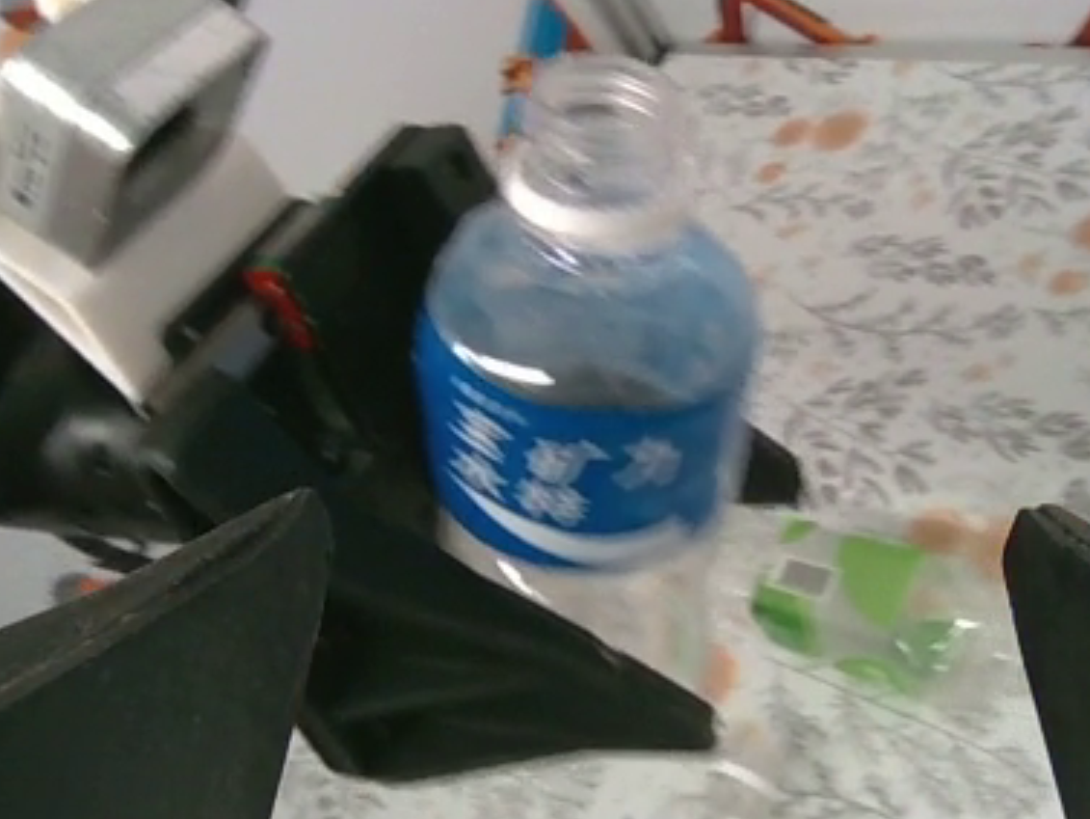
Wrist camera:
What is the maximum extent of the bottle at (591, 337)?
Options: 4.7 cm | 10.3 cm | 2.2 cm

10.3 cm

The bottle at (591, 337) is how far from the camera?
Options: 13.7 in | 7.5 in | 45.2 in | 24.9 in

7.5 in

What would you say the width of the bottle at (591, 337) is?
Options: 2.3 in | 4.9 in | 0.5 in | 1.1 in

2.3 in

